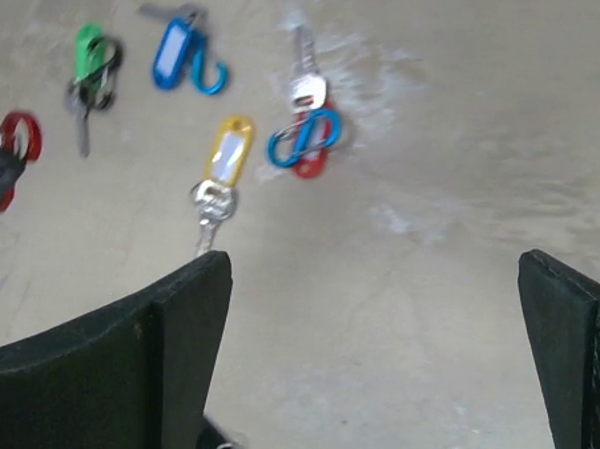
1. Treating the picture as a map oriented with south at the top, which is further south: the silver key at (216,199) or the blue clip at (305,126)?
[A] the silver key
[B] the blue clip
B
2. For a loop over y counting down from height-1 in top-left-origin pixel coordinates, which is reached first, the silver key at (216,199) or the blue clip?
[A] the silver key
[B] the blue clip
A
